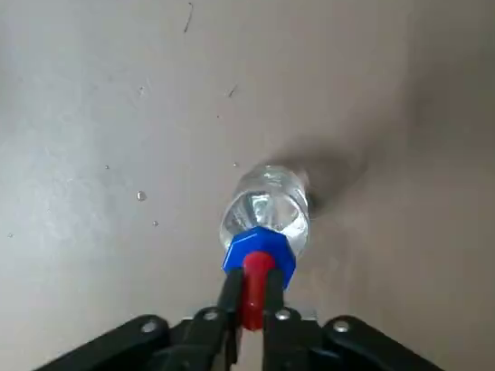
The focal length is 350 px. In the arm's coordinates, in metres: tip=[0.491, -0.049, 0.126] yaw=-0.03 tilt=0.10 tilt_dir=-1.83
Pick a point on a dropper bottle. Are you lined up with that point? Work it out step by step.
Dropper bottle: at (267, 213)
Going straight down, the gripper lands at: (269, 198)
Gap right in the image: about 0.002 m
Gap up in the image: about 0.013 m (measured parallel to the ground, though from here the point appears below the landing spot)
Image right, in the arm's axes = (cos(yaw), sin(yaw)) = (cos(-0.03), sin(-0.03)) = (1.000, -0.030)
Image up, in the arm's axes = (-sin(yaw), cos(yaw)) = (0.030, 1.000)
Move = gap right * image right + gap up * image up = 0.002 * (1.000, -0.030) + 0.013 * (0.030, 1.000) = (0.002, 0.013) m
Target = tip + move = (0.491, -0.049) + (0.002, 0.013) = (0.493, -0.036) m
Length of the move = sqrt(0.002^2 + 0.013^2) = 0.013 m
Lined up (within 0.02 m)? 0.013 < 0.02, so yes
